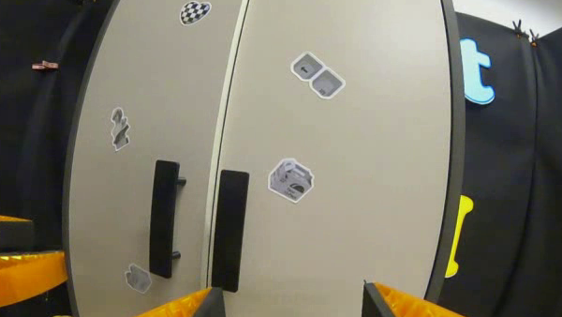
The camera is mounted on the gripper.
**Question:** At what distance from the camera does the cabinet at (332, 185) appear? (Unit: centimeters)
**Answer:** Roughly 28 centimeters from the viewpoint.

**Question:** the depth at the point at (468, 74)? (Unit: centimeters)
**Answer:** It's 90 centimeters away.

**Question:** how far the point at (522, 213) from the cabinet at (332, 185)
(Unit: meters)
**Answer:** Somewhere around 1.02 meters.

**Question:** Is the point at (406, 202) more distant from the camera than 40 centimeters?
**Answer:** no

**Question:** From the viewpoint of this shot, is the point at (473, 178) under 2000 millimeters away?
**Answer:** yes

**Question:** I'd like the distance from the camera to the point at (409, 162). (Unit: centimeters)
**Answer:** Close to 27 centimeters.

